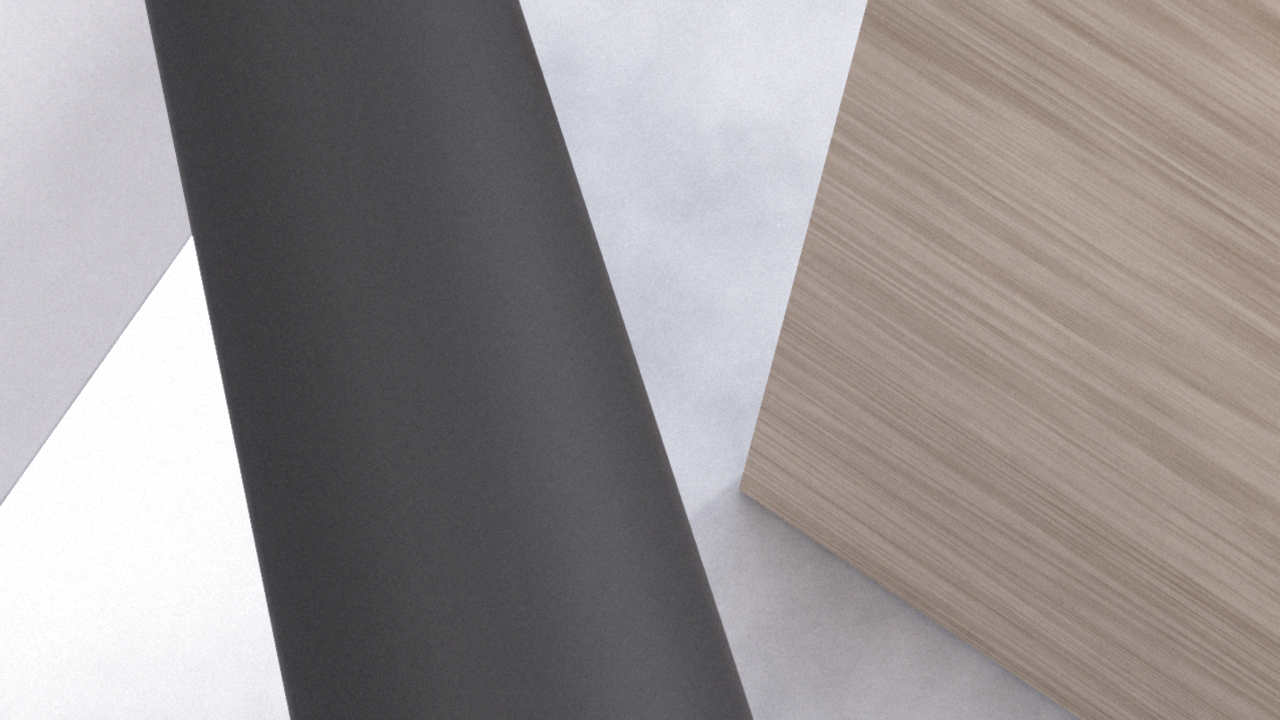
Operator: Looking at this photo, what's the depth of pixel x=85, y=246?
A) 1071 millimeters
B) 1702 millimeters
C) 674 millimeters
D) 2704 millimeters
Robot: B) 1702 millimeters
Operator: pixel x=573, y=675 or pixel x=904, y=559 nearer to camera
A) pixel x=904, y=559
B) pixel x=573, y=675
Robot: B) pixel x=573, y=675
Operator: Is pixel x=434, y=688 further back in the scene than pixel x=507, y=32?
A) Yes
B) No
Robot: B) No
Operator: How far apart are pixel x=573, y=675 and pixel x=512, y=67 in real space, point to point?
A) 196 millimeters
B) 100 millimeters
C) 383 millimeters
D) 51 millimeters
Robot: B) 100 millimeters
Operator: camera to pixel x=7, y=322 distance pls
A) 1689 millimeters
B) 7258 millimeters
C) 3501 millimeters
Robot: A) 1689 millimeters
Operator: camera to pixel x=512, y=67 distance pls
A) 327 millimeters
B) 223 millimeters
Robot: A) 327 millimeters
